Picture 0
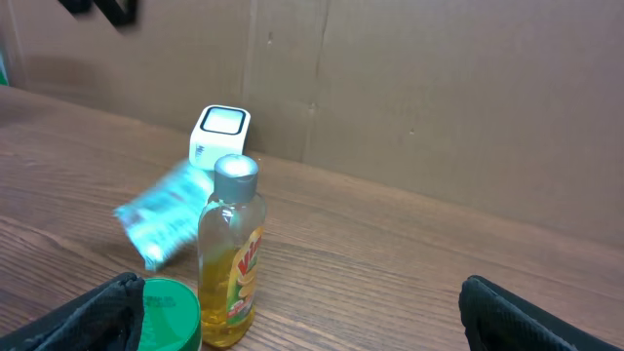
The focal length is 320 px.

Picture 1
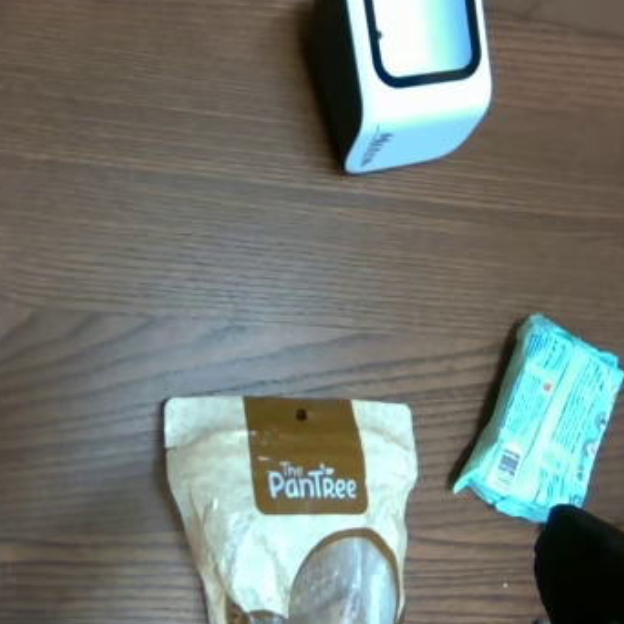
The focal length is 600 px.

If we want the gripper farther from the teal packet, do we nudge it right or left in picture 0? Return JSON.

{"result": "right"}

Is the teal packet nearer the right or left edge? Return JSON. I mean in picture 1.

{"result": "right"}

